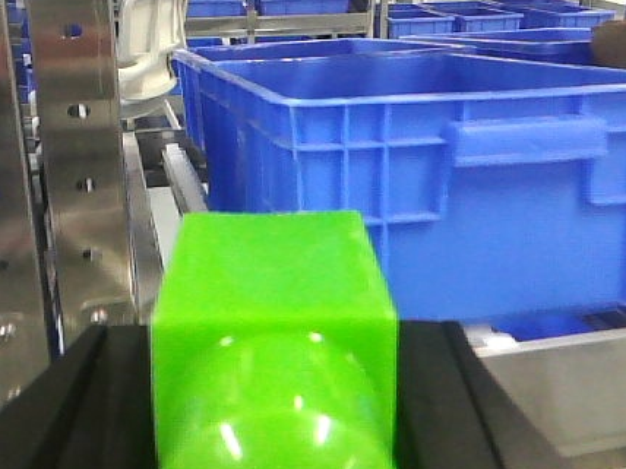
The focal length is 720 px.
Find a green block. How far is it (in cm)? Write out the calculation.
Pixel: (274, 314)
Opposite edges: (152, 381), (397, 378)
Size in pixels = √((397 - 152)² + (381 - 378)²) = 245 px
True size ≈ 3.1 cm
Depth = focal length · true size / size in pixels = 720 · 3.1 / 245 = 9.1 cm
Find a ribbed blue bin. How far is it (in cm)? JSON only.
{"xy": [454, 154], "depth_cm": 43.6}
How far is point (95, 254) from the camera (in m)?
0.454
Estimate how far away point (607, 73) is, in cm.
61.6
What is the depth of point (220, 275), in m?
0.097
